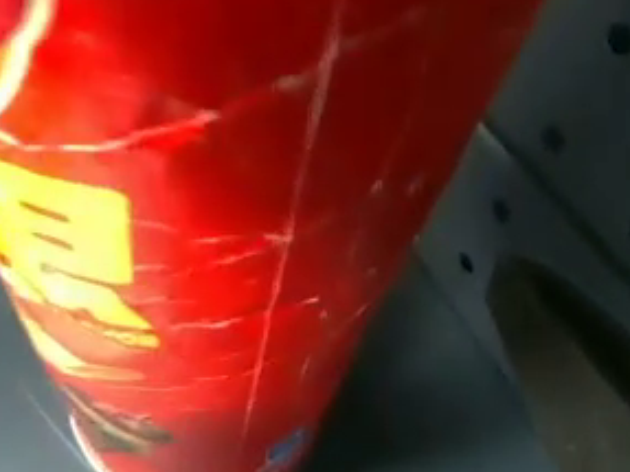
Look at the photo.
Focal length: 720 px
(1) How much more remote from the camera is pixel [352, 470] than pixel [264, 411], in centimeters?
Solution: Around 7.8 centimeters deeper.
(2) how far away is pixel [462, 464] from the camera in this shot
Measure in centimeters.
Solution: Somewhere near 20.6 centimeters.
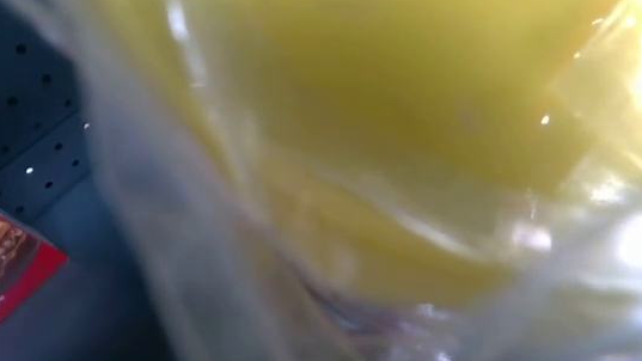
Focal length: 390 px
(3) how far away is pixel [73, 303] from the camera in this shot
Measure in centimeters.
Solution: Somewhere near 27.3 centimeters.
